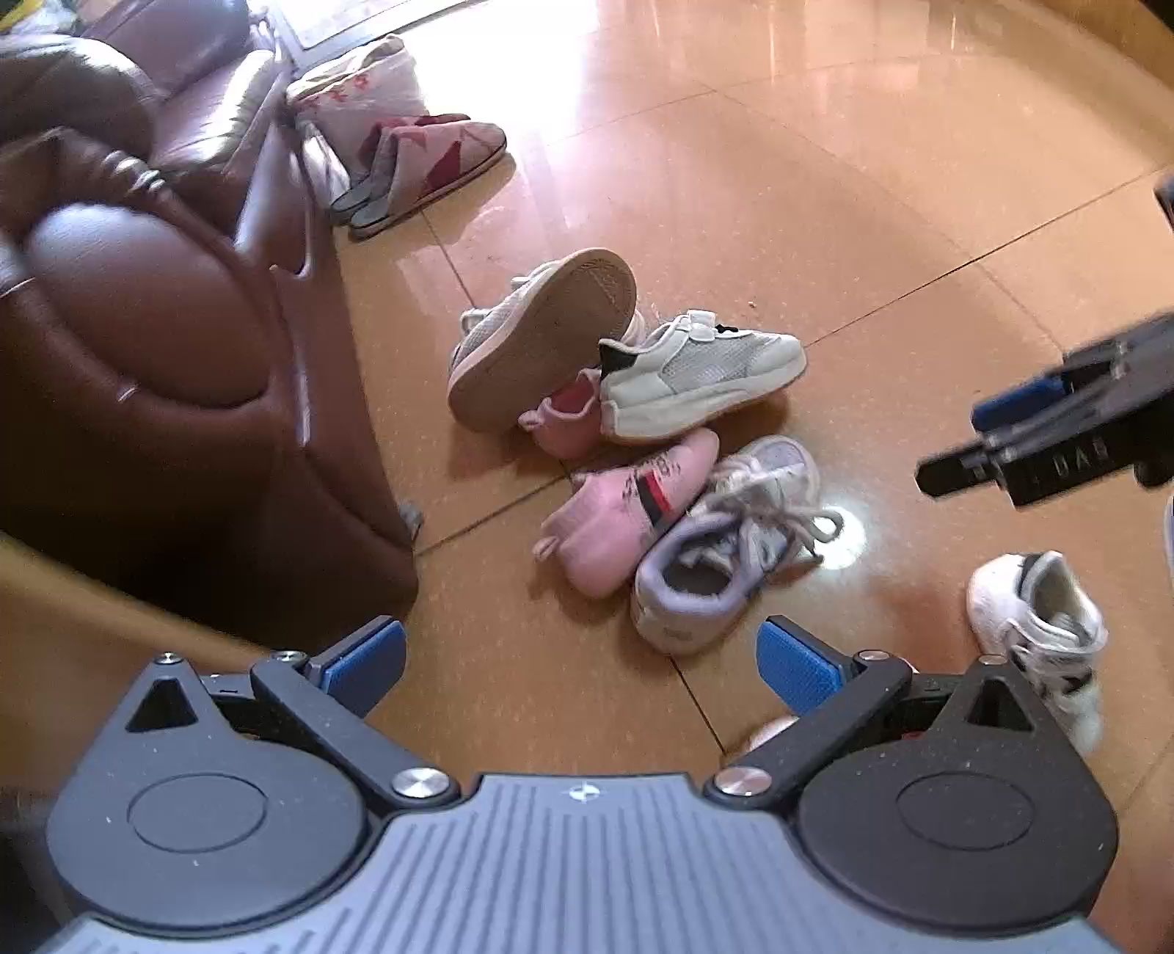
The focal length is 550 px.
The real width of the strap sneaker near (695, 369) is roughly 0.069 m.
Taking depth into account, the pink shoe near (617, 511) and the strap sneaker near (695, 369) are 0.103 m apart.
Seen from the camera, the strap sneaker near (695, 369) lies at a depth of 0.338 m.
